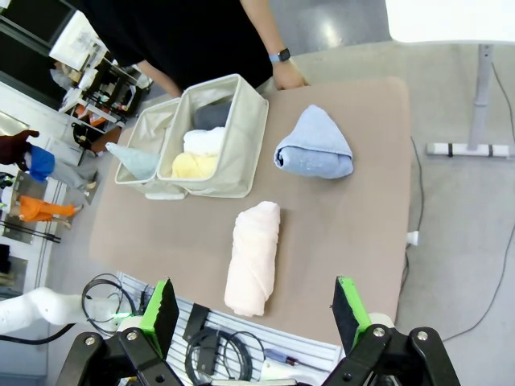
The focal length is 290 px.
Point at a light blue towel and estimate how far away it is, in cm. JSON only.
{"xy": [315, 148], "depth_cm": 51.3}
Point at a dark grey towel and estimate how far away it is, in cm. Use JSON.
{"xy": [210, 117], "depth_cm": 77.5}
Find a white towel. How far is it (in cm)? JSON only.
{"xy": [205, 141], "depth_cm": 73.7}
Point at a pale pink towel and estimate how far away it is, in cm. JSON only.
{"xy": [253, 257], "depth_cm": 58.0}
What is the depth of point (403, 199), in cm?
51.8
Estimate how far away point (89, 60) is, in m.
3.043
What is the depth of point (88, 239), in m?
3.025
